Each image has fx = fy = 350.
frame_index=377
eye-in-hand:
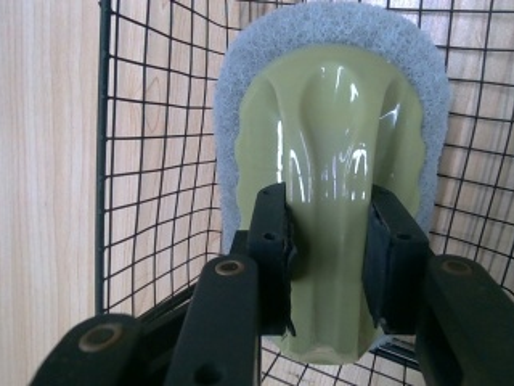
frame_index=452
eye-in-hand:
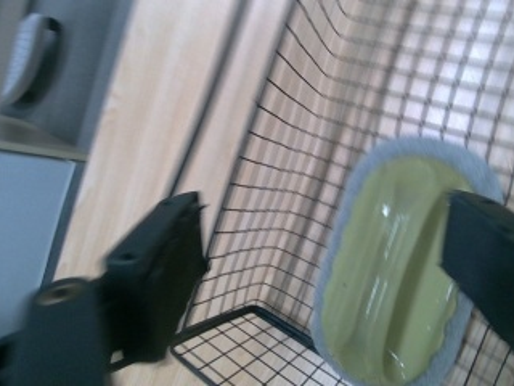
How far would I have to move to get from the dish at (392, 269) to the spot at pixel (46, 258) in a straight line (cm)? Around 150.3 centimetres.
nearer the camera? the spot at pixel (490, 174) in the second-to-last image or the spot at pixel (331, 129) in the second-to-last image The spot at pixel (331, 129) in the second-to-last image, I think.
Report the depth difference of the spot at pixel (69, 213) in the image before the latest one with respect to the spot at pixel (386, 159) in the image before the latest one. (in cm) That's about 16.5 centimetres.
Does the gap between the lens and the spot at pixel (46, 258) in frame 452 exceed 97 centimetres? yes
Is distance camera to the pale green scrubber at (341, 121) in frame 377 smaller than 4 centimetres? no
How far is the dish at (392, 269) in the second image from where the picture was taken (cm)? Depth: 15.8 centimetres.
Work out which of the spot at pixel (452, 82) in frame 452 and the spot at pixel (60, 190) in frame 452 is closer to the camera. The spot at pixel (452, 82) in frame 452 is the nearer one.
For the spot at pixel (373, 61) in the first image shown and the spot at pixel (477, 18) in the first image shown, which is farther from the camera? I'd go with the spot at pixel (477, 18) in the first image shown.
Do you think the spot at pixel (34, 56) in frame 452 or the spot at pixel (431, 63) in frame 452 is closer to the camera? The spot at pixel (431, 63) in frame 452, by the look of it.
